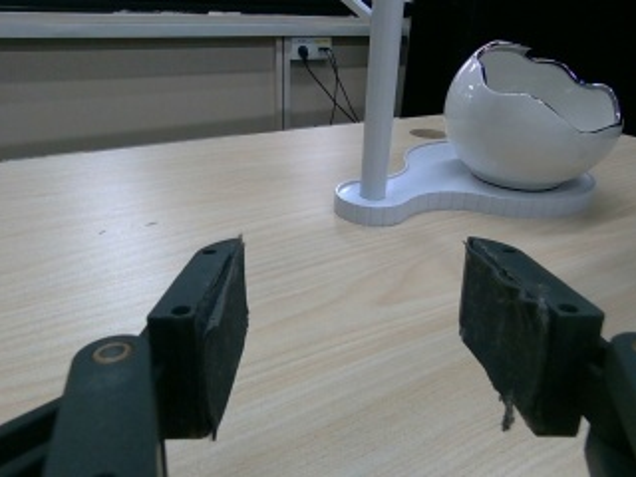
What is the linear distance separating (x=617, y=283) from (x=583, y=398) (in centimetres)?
22.9

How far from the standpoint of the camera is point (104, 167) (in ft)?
1.32

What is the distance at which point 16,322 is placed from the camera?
8.14 inches

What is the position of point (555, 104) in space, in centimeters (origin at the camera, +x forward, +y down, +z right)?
(36.5, -11.5, 20.3)

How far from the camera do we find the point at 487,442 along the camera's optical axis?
0.515 feet

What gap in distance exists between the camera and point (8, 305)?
0.22 m

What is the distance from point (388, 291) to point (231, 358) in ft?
0.54

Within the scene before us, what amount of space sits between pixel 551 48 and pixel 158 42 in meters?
1.14

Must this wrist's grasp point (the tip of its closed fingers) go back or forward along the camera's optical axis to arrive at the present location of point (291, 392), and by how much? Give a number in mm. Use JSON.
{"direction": "forward", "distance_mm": 62}

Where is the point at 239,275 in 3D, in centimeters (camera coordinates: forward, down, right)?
(9.7, 0.8, -1.8)

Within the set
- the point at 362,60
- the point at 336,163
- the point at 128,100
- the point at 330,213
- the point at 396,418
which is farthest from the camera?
the point at 362,60

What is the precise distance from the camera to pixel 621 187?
1.300 ft

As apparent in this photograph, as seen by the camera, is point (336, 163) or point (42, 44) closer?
point (336, 163)

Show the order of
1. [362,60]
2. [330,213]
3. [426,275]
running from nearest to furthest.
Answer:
[426,275], [330,213], [362,60]

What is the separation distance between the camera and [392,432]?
16.0cm

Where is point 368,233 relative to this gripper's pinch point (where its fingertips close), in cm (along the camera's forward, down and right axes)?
(18.9, -1.1, 2.5)

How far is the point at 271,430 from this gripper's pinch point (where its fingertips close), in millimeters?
83

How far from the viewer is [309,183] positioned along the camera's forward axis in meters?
0.38

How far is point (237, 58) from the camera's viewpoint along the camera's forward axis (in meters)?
1.48

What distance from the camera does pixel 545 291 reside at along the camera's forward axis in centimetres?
7.6

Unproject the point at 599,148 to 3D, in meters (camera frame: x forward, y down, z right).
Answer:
(0.313, -0.066, 0.206)

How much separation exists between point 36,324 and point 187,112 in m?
1.40

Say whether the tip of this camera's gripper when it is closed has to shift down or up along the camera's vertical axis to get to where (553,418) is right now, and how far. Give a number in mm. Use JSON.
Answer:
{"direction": "down", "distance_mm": 23}

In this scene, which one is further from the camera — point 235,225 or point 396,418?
point 235,225

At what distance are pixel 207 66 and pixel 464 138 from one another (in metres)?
1.31

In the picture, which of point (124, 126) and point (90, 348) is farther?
point (124, 126)

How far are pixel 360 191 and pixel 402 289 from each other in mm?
107
